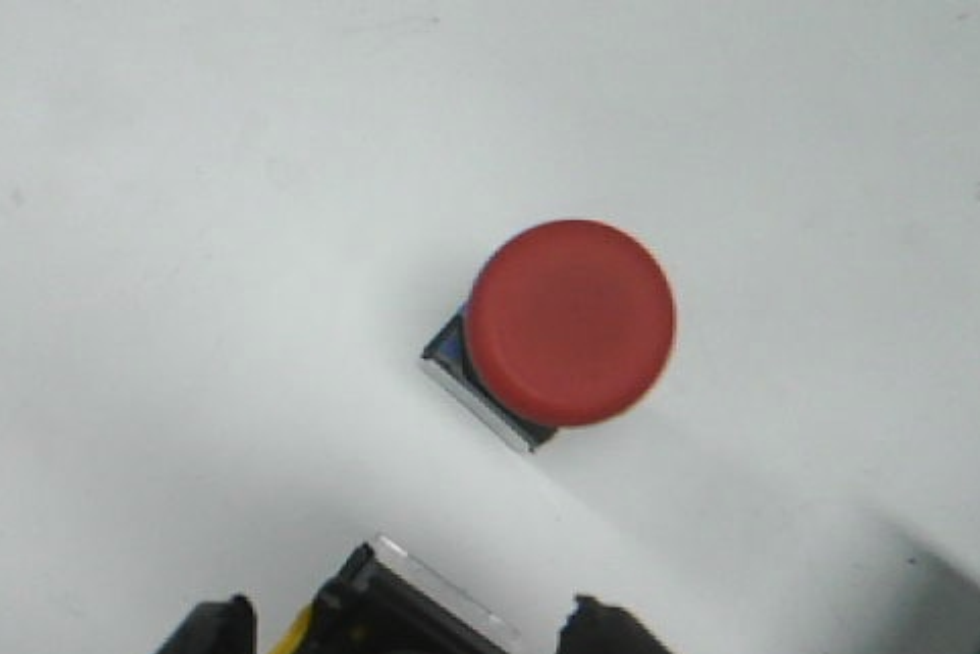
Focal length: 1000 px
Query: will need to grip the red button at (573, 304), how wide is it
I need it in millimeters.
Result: about 38 millimeters
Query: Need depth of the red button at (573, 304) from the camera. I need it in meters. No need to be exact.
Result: about 0.18 meters
